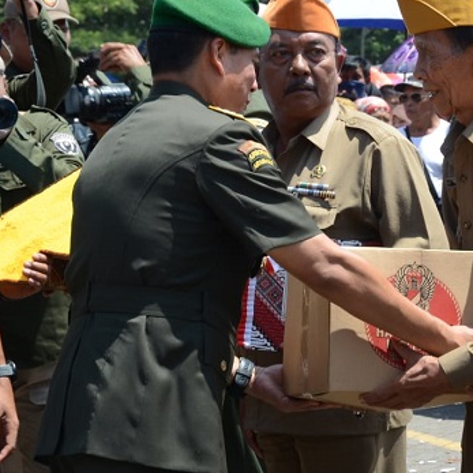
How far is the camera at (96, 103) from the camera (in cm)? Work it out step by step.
Opposite edges: (63, 104), (137, 102)
Real size ≈ 33.7 cm
Size in the image = √((137 − 63)² + (104 − 102)²) = 74 px
Focal length ≈ 1380 px
Depth = focal length × real size ÷ size in the image = 1380 × 33.7 ÷ 74 = 628.5 cm
